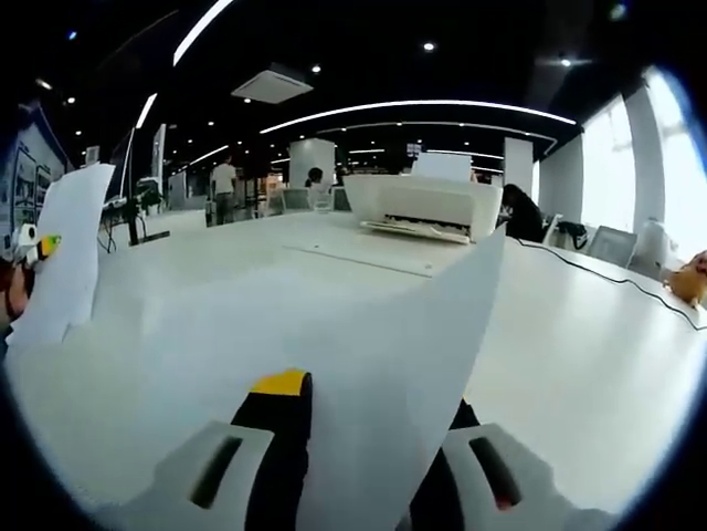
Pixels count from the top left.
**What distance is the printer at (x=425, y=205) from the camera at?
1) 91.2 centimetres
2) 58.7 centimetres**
2

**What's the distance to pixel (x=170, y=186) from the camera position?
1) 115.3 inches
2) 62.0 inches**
1

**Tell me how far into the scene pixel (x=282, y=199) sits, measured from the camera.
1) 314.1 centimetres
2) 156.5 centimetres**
1

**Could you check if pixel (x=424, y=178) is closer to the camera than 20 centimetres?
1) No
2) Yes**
1

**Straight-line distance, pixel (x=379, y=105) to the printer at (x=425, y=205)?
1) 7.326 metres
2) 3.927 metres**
2

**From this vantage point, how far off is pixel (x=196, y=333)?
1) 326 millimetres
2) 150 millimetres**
2

